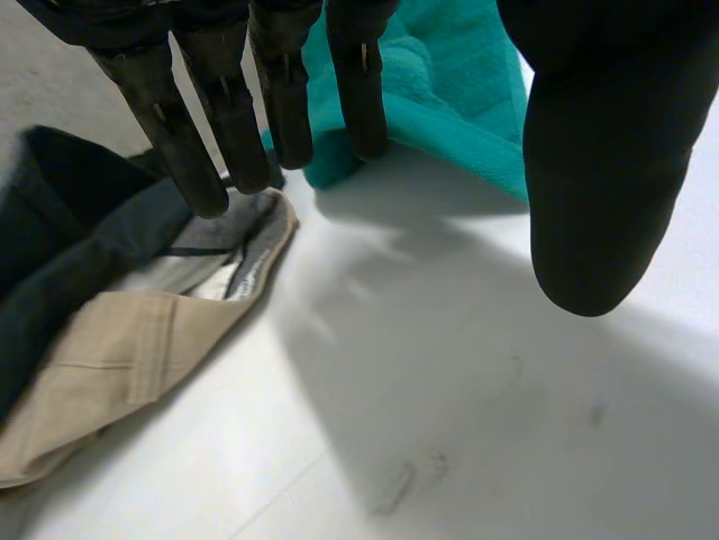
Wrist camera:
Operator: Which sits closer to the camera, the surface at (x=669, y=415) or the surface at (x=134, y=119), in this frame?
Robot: surface at (x=669, y=415)
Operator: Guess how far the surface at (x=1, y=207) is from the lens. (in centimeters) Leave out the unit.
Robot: 20.3
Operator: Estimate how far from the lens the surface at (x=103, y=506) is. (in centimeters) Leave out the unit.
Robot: 18.9
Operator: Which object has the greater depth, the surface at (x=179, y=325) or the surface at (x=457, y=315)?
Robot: surface at (x=179, y=325)
